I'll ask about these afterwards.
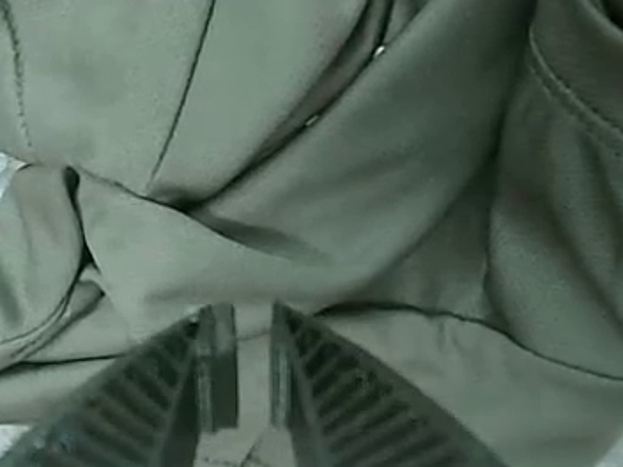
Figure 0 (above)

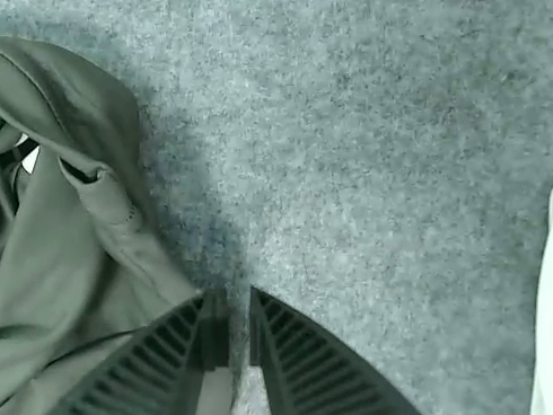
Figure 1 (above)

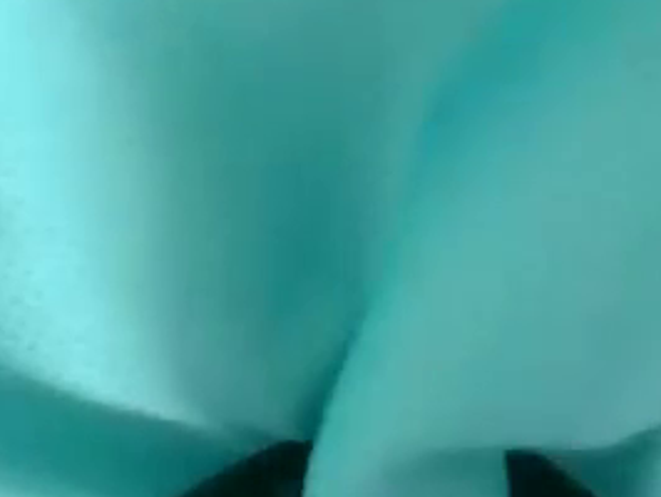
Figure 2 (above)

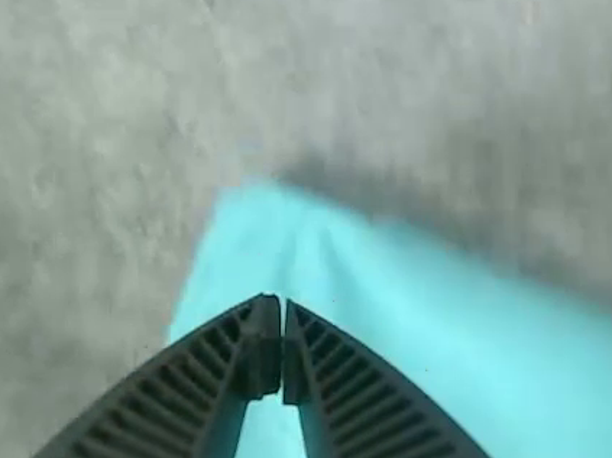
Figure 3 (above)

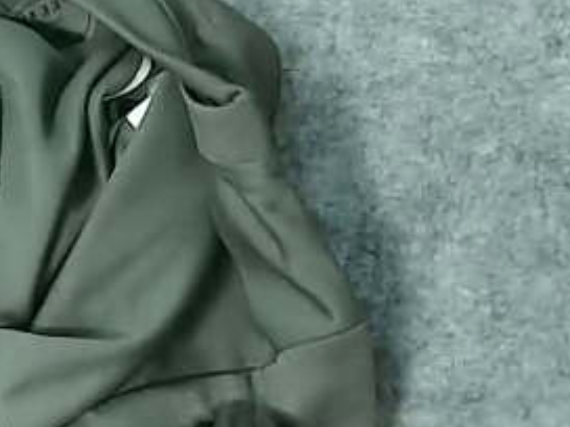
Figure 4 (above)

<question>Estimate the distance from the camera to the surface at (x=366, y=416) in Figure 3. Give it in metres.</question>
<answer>about 0.098 metres</answer>
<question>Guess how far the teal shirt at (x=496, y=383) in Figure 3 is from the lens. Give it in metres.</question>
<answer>about 0.196 metres</answer>
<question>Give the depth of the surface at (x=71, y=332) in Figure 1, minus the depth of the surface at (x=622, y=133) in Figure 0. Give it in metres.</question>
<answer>0.067 metres</answer>
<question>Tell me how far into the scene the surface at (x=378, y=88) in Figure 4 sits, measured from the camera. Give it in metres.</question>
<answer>about 0.316 metres</answer>
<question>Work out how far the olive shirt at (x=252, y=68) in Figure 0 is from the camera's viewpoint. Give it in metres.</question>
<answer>about 0.157 metres</answer>
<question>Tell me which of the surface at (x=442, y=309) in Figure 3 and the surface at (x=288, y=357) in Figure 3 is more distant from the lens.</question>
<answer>the surface at (x=442, y=309) in Figure 3</answer>
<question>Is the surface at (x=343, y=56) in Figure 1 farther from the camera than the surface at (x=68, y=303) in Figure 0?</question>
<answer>yep</answer>
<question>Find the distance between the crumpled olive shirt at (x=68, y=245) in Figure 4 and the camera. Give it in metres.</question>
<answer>about 0.291 metres</answer>
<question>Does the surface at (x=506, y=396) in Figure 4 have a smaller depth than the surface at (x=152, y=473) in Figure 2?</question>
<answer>nope</answer>
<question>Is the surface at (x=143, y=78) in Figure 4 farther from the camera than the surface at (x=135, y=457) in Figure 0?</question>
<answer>yep</answer>
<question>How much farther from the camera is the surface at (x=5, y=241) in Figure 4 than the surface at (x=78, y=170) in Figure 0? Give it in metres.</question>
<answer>0.117 metres</answer>
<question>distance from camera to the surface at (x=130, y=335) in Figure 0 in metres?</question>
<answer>about 0.186 metres</answer>
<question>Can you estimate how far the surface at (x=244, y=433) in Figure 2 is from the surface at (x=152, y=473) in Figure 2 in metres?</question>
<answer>about 0.011 metres</answer>
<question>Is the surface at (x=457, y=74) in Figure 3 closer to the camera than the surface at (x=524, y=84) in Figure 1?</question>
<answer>yep</answer>
